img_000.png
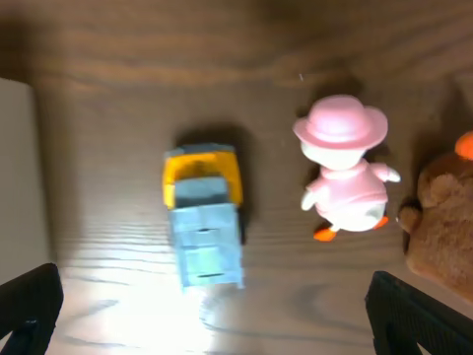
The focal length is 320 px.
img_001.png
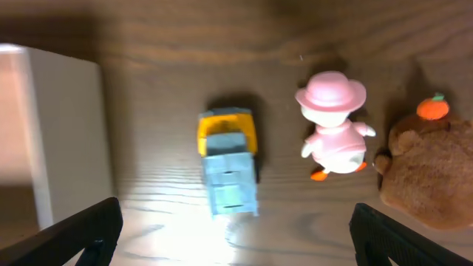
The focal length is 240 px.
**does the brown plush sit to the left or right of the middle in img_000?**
right

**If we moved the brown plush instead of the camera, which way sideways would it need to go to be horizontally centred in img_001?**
left

